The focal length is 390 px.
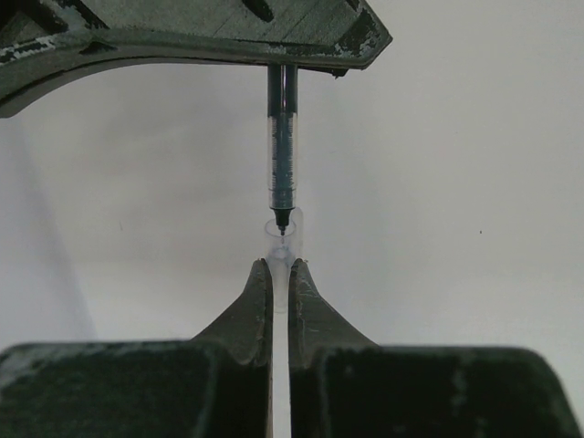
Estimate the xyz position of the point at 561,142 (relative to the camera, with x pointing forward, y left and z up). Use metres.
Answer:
(0.216, -0.148, 0.042)

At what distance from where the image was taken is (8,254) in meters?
0.571

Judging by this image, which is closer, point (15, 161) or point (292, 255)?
point (292, 255)

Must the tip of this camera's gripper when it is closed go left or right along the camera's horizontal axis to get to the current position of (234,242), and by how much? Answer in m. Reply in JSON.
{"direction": "left", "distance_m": 0.053}

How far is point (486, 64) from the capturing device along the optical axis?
22.5 centimetres

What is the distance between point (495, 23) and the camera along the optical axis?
0.712 feet

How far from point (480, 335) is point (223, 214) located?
0.244 meters

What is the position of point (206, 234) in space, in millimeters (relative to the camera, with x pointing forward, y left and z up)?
(407, 89, -16)

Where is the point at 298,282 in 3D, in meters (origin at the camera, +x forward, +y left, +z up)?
(0.115, -0.002, -0.019)

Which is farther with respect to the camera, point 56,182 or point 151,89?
point 56,182

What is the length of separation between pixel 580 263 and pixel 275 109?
21.0cm

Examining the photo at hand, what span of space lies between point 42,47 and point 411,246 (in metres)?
0.249

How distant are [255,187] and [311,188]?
60 mm

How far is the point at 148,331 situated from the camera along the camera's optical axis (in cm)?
53.8

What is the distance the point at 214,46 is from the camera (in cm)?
10.6

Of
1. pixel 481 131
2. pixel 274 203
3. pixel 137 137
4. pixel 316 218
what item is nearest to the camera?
pixel 274 203

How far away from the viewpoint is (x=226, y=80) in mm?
334

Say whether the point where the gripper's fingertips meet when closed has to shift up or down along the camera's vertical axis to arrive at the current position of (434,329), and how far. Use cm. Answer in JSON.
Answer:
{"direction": "down", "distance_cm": 6.4}

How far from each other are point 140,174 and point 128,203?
5.3 cm

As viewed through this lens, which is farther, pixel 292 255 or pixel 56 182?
pixel 56 182

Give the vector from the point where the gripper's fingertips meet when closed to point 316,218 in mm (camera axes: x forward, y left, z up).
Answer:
(174, -23, 19)

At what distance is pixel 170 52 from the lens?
109mm

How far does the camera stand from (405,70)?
0.251 metres

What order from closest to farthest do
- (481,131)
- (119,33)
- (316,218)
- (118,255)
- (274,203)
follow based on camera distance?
1. (119,33)
2. (274,203)
3. (481,131)
4. (316,218)
5. (118,255)

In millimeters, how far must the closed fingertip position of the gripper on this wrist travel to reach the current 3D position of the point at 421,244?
160

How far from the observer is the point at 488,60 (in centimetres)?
22.4

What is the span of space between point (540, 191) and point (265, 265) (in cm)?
18.2
